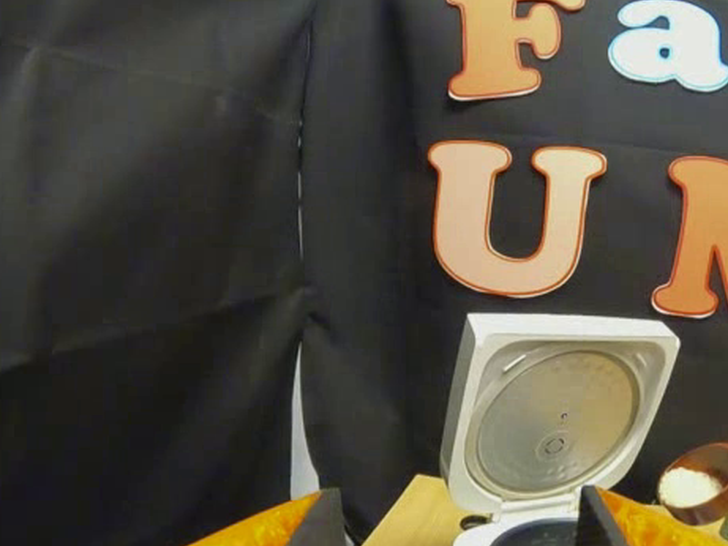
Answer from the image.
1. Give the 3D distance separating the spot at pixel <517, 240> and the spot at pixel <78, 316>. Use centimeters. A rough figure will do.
71 cm.
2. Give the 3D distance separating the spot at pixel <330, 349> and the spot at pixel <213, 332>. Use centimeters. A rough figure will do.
31 cm.
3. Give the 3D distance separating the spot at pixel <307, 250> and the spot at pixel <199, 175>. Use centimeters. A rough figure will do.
35 cm.
